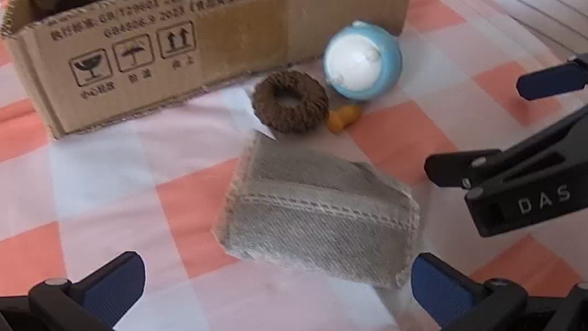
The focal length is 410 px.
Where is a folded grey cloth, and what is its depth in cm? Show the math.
Position in the image: (322, 213)
Endpoints: (228, 192), (418, 233)
Span in pixels = √((418 - 228)² + (233 - 192)²) = 194 px
Actual span ≈ 8.8 cm
Distance from the camera = focal length × actual span / span in pixels = 410 × 8.8 / 194 = 18.6 cm
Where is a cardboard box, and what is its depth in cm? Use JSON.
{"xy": [228, 31], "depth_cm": 21.6}
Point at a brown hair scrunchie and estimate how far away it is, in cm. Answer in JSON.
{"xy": [291, 103], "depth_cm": 22.9}
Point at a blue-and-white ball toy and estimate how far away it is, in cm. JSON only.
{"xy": [363, 62], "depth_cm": 21.4}
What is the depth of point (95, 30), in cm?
17.7
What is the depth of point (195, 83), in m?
0.231
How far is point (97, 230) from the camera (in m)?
0.183
